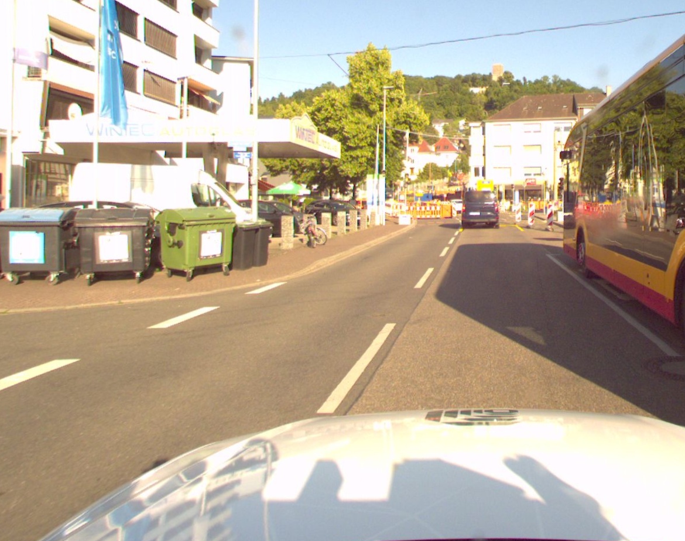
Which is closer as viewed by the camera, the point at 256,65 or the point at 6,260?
the point at 6,260

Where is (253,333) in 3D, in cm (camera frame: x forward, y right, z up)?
(705, -93, -68)

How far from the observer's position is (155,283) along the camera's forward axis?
12376 millimetres

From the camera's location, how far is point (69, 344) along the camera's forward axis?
7040mm

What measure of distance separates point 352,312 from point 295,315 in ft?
2.40

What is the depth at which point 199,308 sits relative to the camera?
911 cm

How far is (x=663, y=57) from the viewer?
532 cm

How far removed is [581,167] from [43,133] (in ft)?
68.4

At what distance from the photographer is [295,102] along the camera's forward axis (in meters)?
67.0

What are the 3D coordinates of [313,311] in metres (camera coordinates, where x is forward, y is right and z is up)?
(8.19, -0.31, -0.53)

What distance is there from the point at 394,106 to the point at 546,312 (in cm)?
4060

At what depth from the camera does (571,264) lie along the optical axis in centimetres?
1261

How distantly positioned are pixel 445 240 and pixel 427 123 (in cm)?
2485

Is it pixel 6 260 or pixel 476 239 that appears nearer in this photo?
pixel 6 260

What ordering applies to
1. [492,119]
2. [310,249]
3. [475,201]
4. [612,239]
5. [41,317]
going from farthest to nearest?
[492,119] > [475,201] > [310,249] > [41,317] > [612,239]

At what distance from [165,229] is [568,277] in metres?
8.16

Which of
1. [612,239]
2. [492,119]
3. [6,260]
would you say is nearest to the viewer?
[612,239]

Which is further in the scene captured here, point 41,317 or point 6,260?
point 6,260

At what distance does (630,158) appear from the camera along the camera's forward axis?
39.8 feet

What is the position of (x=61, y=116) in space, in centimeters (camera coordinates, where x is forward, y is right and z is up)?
(2492, -1080, 619)

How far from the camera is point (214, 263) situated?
13.1 metres

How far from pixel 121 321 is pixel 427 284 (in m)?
4.71

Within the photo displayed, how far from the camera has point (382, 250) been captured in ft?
61.2
